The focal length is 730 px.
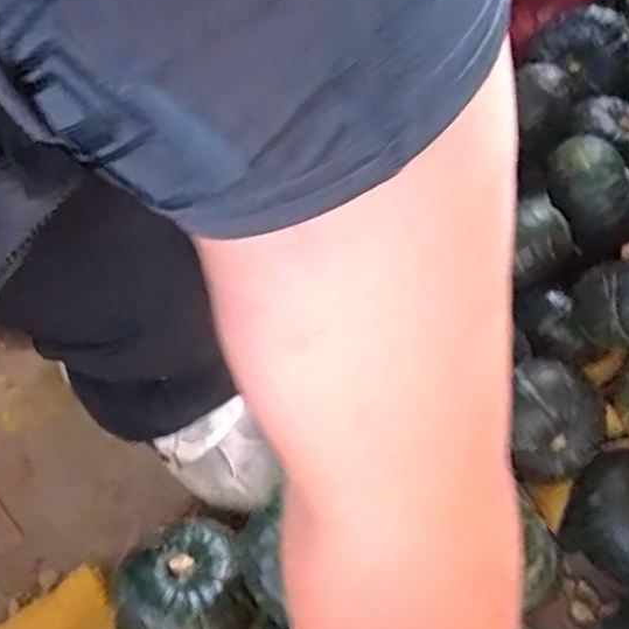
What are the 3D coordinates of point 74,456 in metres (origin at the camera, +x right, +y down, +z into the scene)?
(-0.203, 0.120, 0.619)

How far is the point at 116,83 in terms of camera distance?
0.141 meters

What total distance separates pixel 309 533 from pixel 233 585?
0.279 m

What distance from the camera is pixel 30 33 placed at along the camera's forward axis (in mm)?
135

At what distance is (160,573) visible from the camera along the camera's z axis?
19.32 inches

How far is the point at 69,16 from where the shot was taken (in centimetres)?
12.9

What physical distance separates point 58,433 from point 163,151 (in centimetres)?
52.9

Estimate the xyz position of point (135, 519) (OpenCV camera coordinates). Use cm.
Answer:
(-14.4, 16.6, 59.2)

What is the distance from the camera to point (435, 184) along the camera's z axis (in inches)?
7.98

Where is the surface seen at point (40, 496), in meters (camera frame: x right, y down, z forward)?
(-0.224, 0.148, 0.598)

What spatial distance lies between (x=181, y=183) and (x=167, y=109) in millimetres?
22

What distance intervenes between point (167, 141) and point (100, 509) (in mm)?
506

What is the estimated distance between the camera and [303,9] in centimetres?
13.7

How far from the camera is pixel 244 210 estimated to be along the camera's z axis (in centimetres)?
16.8

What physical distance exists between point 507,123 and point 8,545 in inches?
20.76

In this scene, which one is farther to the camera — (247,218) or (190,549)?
(190,549)

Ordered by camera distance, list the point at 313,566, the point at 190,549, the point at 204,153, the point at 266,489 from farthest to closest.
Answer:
the point at 266,489 → the point at 190,549 → the point at 313,566 → the point at 204,153

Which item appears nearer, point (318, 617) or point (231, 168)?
point (231, 168)

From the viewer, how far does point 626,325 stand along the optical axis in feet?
1.747

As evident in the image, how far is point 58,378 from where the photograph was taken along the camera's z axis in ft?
2.167

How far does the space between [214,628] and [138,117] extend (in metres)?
0.419

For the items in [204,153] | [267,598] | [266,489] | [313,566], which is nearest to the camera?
[204,153]
